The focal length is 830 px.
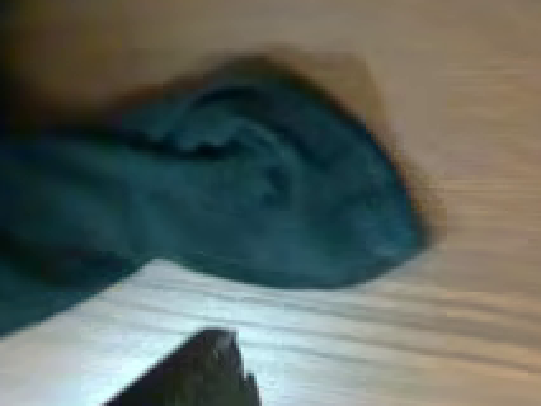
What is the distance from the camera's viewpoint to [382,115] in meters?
0.290

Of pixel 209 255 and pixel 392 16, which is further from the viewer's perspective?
pixel 209 255

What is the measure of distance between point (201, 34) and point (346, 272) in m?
0.108

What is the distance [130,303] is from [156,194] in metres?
0.067

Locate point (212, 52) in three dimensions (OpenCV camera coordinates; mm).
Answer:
(-21, -59, 329)

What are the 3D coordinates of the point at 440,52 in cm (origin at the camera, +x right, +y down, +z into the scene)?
(5.7, -5.1, 27.0)

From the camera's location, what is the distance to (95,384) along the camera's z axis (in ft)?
1.396

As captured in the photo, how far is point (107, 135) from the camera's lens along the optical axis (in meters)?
0.364

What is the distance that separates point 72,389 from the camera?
43.8 centimetres

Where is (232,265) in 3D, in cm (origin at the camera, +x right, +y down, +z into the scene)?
(-1.4, 2.5, 34.7)

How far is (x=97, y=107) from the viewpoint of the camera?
14.77 inches

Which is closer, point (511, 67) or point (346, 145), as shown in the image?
point (511, 67)

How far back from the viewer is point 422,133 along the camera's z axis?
282 mm

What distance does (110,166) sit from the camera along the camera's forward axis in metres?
0.358

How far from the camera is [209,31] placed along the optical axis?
32.8 centimetres

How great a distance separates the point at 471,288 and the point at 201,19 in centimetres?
14.6

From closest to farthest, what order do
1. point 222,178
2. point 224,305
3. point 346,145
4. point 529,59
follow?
1. point 529,59
2. point 346,145
3. point 222,178
4. point 224,305

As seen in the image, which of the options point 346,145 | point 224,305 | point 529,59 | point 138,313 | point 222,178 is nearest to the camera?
point 529,59

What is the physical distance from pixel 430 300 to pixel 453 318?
0.035ft

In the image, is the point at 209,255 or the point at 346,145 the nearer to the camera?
the point at 346,145

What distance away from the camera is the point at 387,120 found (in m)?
0.289

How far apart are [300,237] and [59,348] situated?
0.171 m

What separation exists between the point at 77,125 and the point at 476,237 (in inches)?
7.51
